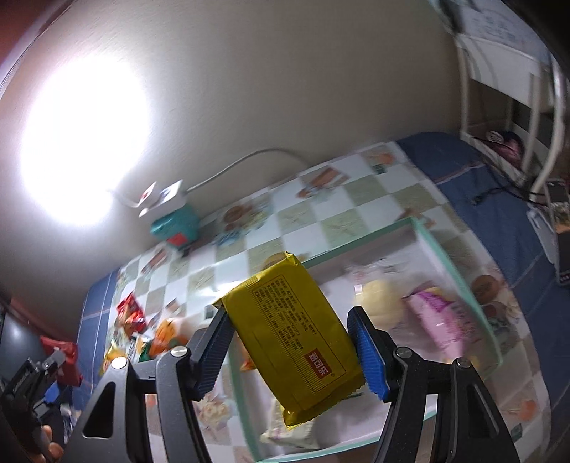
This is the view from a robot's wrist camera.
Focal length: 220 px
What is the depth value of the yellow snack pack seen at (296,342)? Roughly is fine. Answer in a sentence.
The depth of the yellow snack pack seen at (296,342) is 96 millimeters.
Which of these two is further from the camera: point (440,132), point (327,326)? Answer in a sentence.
Checking point (440,132) against point (327,326), the farther from the camera turns out to be point (440,132).
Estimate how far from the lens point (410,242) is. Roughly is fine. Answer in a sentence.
The range from the camera to point (410,242) is 279 millimeters.
